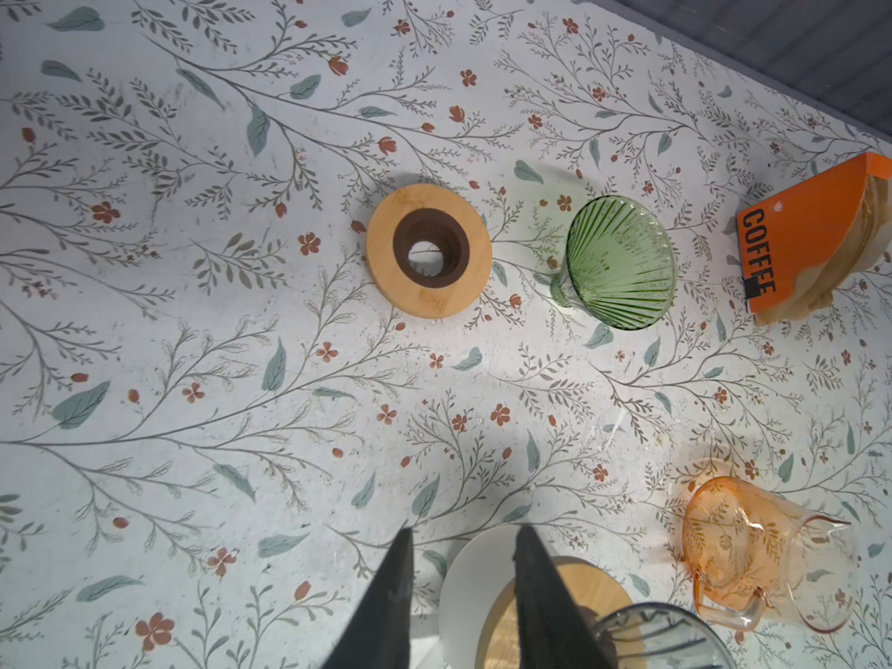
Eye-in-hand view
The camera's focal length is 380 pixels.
[INFO] fingertip-to-pitcher located at (x=770, y=556) distance: 0.328 m
